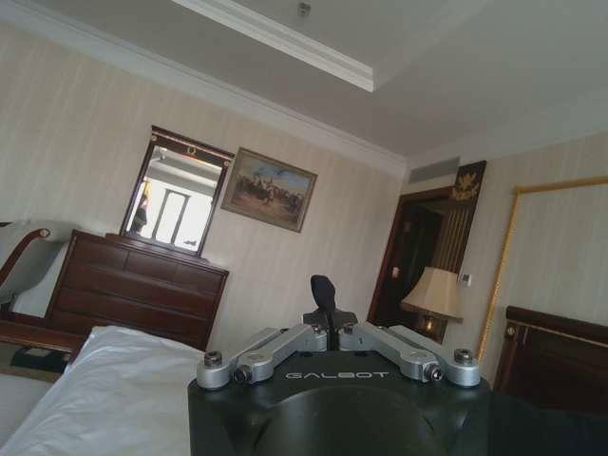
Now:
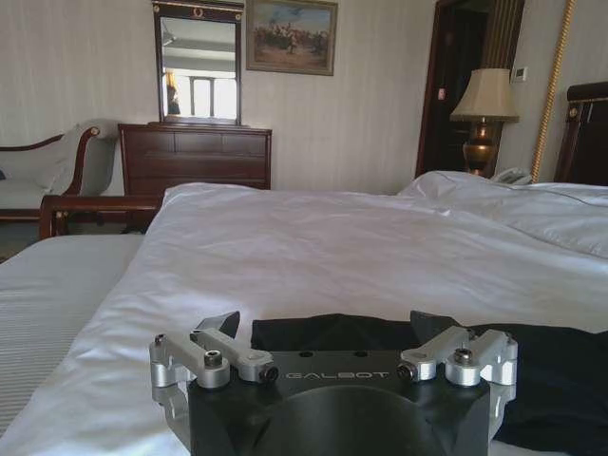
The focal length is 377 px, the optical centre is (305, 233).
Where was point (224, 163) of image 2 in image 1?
[171, 293]
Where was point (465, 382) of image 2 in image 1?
moved
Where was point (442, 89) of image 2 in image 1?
[396, 268]
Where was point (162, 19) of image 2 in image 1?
[156, 147]
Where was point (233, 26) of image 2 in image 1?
[220, 168]
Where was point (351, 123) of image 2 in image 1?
[308, 280]
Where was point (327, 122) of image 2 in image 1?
[285, 273]
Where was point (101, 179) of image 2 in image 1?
[31, 276]
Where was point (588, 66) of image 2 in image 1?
[523, 292]
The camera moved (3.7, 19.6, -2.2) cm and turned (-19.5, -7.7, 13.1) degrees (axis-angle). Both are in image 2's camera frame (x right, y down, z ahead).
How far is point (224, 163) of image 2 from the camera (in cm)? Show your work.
Same point in image 1: (171, 293)
Lens distortion: small
With the camera's turn undone = (171, 293) rotated by (19.5, 7.7, -13.1) degrees = (228, 187)
Disparity in y = 187 - 163 = 24 px
Pixels from centre = 187 - 233 = -46 px
Depth = (focal length × move down - pixels from centre × move ahead) / disparity = (377 × 19.6 - (-46) × (-2.2)) / 24 = (7389.2 - 101.2) / 24 = 7288 / 24 = 303.7 cm
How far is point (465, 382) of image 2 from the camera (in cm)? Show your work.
Same point in image 1: it moved, so can't triangulate
Depth by eye ≈ 13.0 cm
